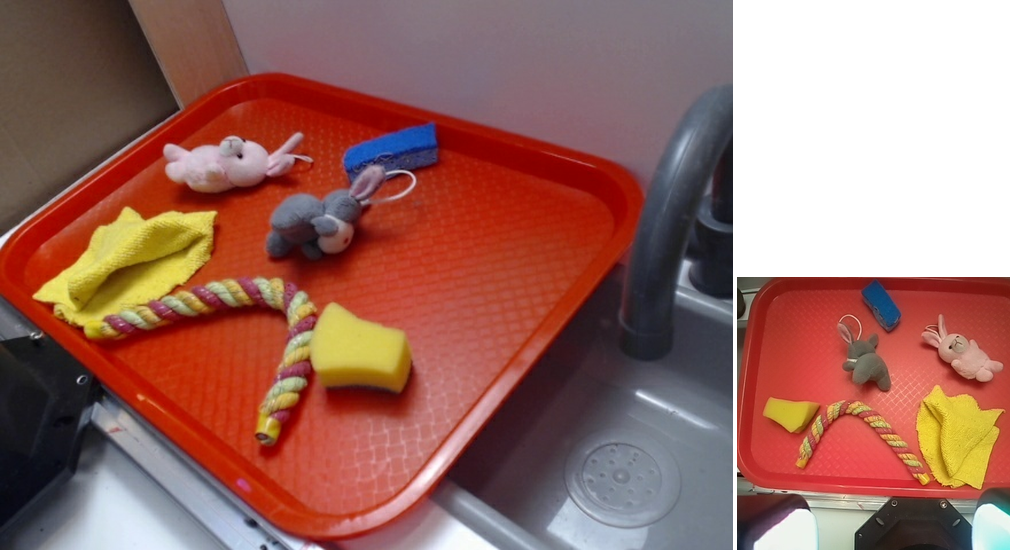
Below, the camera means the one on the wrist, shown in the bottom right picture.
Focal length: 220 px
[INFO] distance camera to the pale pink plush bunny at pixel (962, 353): 266 millimetres
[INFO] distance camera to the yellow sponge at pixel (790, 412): 266 millimetres
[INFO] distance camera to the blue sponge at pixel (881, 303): 285 millimetres
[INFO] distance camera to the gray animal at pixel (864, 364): 252 millimetres
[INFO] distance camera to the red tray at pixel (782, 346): 305 millimetres
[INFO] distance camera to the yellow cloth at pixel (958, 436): 262 millimetres
